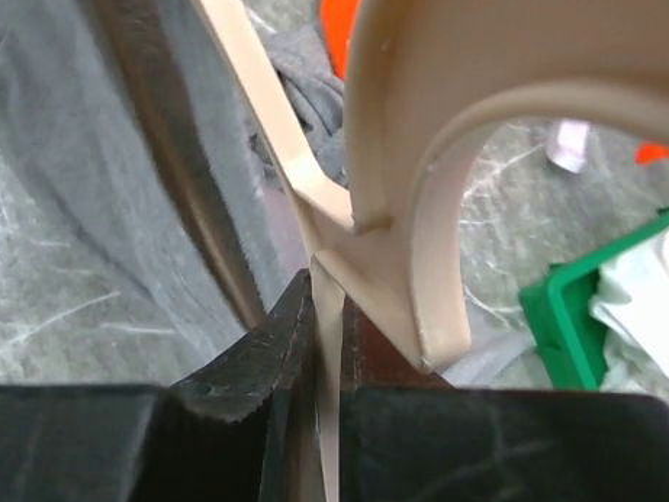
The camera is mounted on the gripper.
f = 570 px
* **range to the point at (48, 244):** 39.0 cm
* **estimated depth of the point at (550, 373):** 49.8 cm
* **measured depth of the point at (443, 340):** 9.1 cm
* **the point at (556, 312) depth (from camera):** 44.3 cm
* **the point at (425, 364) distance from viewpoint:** 8.7 cm
